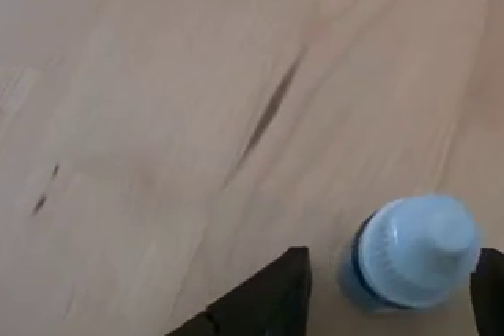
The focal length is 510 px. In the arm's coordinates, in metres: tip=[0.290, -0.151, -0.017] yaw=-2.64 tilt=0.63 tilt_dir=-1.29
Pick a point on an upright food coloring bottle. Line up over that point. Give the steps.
Upright food coloring bottle: at (413, 256)
Where the gripper would land: (374, 272)
Offset right in the picture ≈ -0.004 m
Offset up in the picture ≈ -0.001 m
Picture right, in the arm's axes = (cos(yaw), sin(yaw)) = (cos(-2.64), sin(-2.64)) = (-0.877, -0.481)
Picture up, in the arm's axes = (-sin(yaw), cos(yaw)) = (0.481, -0.877)
Move = offset right × picture right + offset up × picture up = -0.004 × (-0.877, -0.481) + (-0.001) × (0.481, -0.877) = (0.003, 0.003) m
New position = tip + move = (0.290, -0.151) + (0.003, 0.003) = (0.293, -0.148) m
Length of the move = √(0.003² + 0.003²) = 0.004 m
Lined up before the move (within 0.02 m)? 0.004 < 0.02, so yes
